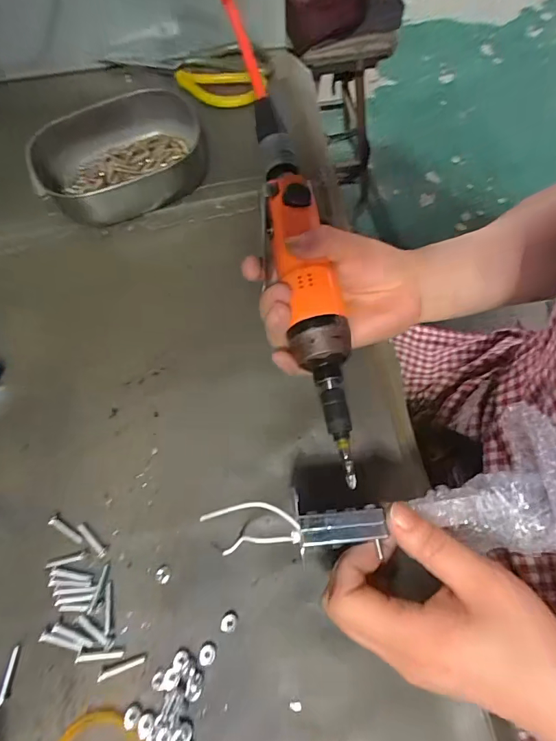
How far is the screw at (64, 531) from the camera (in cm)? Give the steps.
Opposite edges: (49, 519), (83, 542)
Real span across the line of sight ≈ 2.8 cm
Apparent span = √((83 − 49)² + (542 − 519)²) = 41 px
Focal length ≈ 390 px
Depth = focal length × real span ÷ apparent span = 390 × 2.8 ÷ 41 = 26.6 cm
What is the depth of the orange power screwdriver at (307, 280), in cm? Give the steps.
Opposite edges: (257, 130), (354, 474)
Real span across the line of sight ≈ 24.2 cm
Apparent span = √((354 − 257)² + (474 − 130)²) = 357 px
Depth = focal length × real span ÷ apparent span = 390 × 24.2 ÷ 357 = 26.4 cm
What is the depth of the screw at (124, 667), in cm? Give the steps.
Opposite edges: (98, 676), (146, 655)
Real span across the line of sight ≈ 3.1 cm
Apparent span = √((146 − 98)² + (676 − 655)²) = 52 px
Depth = focal length × real span ÷ apparent span = 390 × 3.1 ÷ 52 = 23.2 cm
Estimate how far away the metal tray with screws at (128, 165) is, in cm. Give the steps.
Opposite edges: (35, 191), (201, 126)
Real span across the line of sight ≈ 17.6 cm
Apparent span = √((201 − 35)² + (191 − 126)²) = 178 px
Depth = focal length × real span ÷ apparent span = 390 × 17.6 ÷ 178 = 38.6 cm
